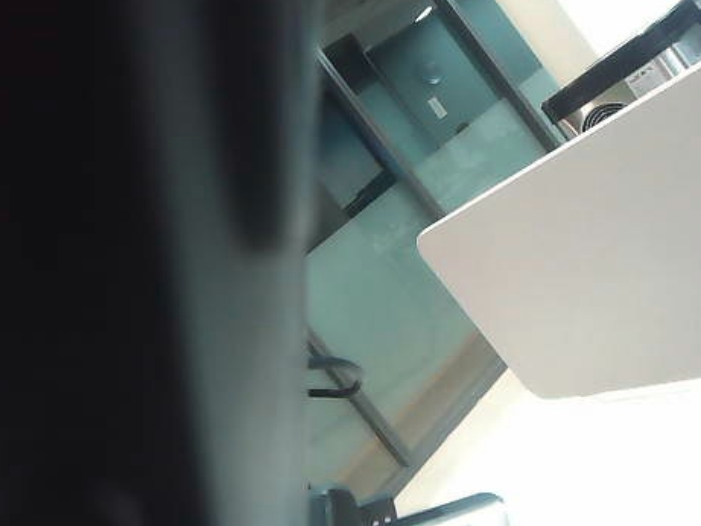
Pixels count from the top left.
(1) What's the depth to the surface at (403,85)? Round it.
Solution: 3.6 m from the camera.
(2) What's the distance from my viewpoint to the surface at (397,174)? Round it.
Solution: Around 3.5 m.
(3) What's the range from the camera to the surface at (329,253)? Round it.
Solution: About 3.4 m.
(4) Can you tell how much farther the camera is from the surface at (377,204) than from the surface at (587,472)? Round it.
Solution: 2.6 m behind.
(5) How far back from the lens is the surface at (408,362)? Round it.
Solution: Somewhere near 3.4 m.
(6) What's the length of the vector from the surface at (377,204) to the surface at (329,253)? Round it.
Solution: Around 0.4 m, point to point.
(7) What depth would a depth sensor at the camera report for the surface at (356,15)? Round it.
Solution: Somewhere near 3.5 m.
